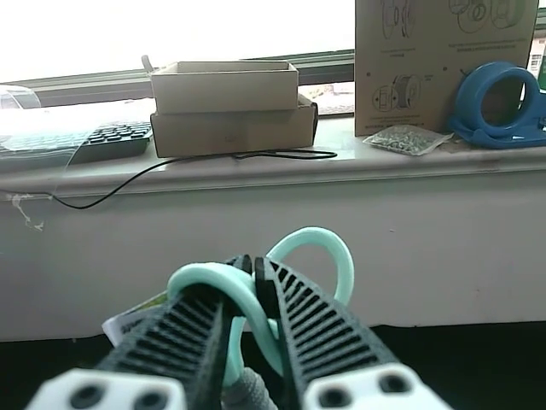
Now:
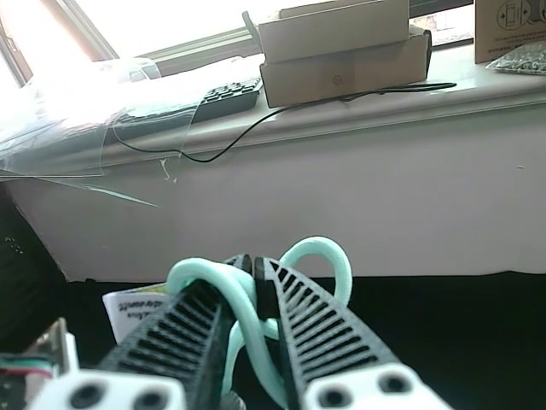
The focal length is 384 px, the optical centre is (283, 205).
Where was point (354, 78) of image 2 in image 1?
[247, 137]
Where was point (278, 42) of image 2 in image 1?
[172, 94]
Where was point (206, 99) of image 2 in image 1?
[89, 140]
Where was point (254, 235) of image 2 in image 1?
[135, 288]
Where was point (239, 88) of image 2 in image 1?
[128, 132]
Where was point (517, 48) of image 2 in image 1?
[388, 127]
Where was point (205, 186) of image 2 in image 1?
[79, 233]
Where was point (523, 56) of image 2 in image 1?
[392, 136]
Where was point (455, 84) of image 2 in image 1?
[336, 155]
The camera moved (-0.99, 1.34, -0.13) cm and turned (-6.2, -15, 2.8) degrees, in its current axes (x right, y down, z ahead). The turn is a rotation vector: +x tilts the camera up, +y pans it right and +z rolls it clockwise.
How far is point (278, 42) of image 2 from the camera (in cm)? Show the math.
In image 1: (172, 94)
Lens distortion: small
Corrected for the turn = (172, 94) rotated by (6.2, 15, -2.8) degrees = (267, 56)
Disparity in y = 56 - 42 = 14 px
Pixels from centre = 56 - 205 = -149 px
Depth = (focal length * move down - pixels from centre * move ahead) / disparity = (384 * 1.34 - (-149) * (-0.13)) / 14 = (514.56 - 19.37) / 14 = 495.19 / 14 = 35.4 cm
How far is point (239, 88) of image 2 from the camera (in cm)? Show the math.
In image 1: (128, 132)
Lens distortion: small
Corrected for the turn = (128, 132) rotated by (6.2, 15, -2.8) degrees = (230, 99)
Disparity in y = 99 - 88 = 11 px
Pixels from centre = 99 - 205 = -106 px
Depth = (focal length * move down - pixels from centre * move ahead) / disparity = (384 * 1.34 - (-106) * (-0.13)) / 11 = (514.56 - 13.78) / 11 = 500.78 / 11 = 45.5 cm
